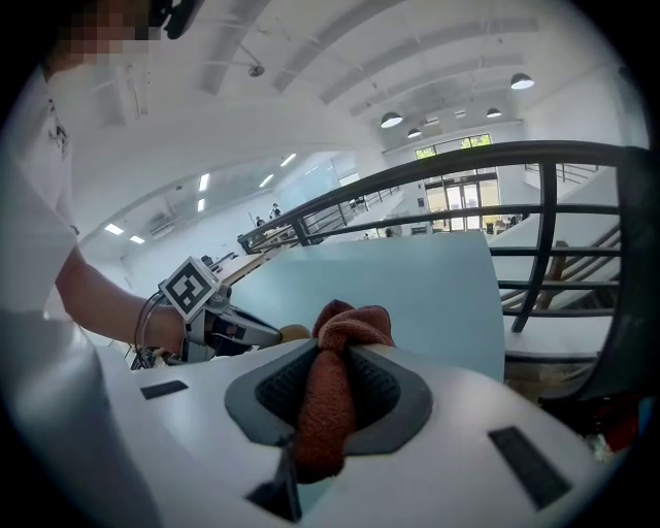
The distance between the camera and pixel (242, 154) comes out to 215.8 cm.
Pixel (249, 291) appears at a camera distance of 77.4 cm.
Looking through the camera, pixel (372, 337) is about 9.6 cm away.
